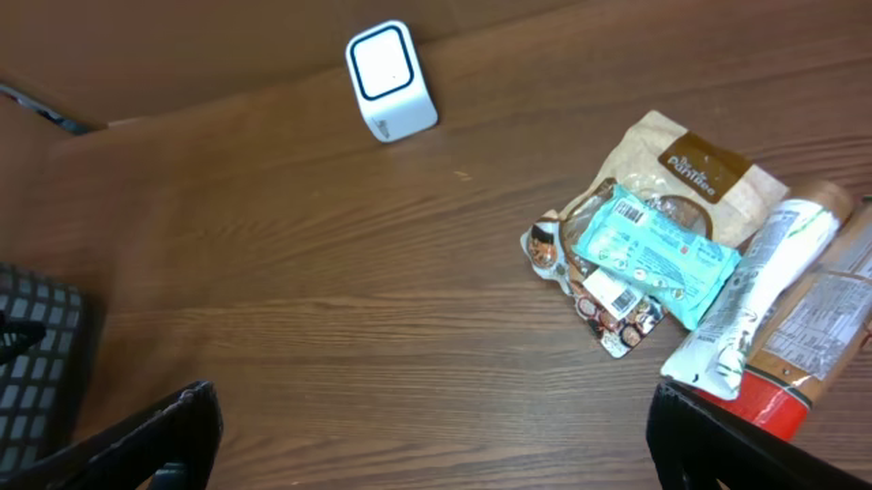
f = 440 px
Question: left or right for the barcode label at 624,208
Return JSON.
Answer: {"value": "right"}

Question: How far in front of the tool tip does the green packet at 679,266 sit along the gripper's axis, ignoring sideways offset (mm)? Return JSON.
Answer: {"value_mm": 285}

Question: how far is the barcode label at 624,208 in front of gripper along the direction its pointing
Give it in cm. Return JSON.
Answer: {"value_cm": 32.0}

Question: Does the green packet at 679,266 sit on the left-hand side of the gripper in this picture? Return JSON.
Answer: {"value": false}

